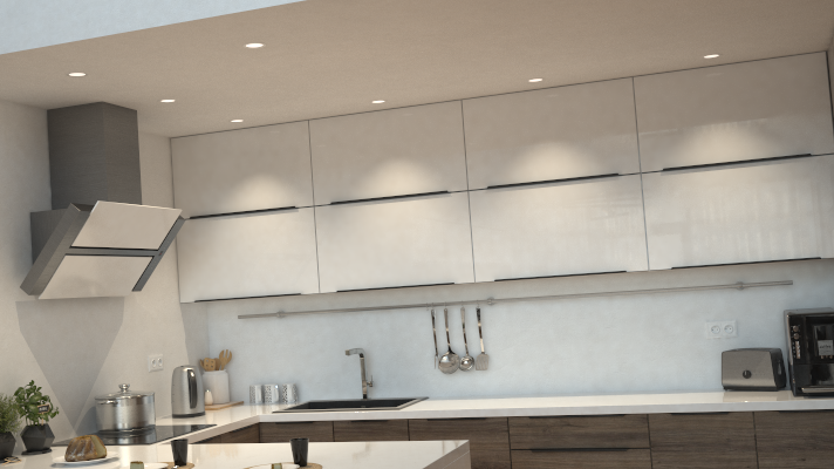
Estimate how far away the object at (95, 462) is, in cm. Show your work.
Opposite edges: (51, 460), (119, 460)
Actual span ~ 26.7 cm
Span in pixels = 119 - 51 = 68 px
Focal length ~ 1040 px
Depth = focal length * actual span / span in pixels = 1040 * 26.7 / 68 = 408.4 cm
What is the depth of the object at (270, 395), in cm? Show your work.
Opposite edges: (249, 394), (297, 394)
Actual span ~ 27.6 cm
Span in pixels = 297 - 249 = 48 px
Depth = focal length * actual span / span in pixels = 1040 * 27.6 / 48 = 598.0 cm
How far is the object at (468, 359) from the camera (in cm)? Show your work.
Opposite edges: (461, 306), (461, 370)
Actual span ~ 34.4 cm
Span in pixels = 370 - 306 = 64 px
Depth = focal length * actual span / span in pixels = 1040 * 34.4 / 64 = 559.0 cm
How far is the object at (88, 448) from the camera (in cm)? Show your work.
Opposite edges: (65, 454), (106, 449)
Actual span ~ 16.4 cm
Span in pixels = sqrt((106 - 65)**2 + (454 - 449)**2) = 41 px
Depth = focal length * actual span / span in pixels = 1040 * 16.4 / 41 = 416.0 cm
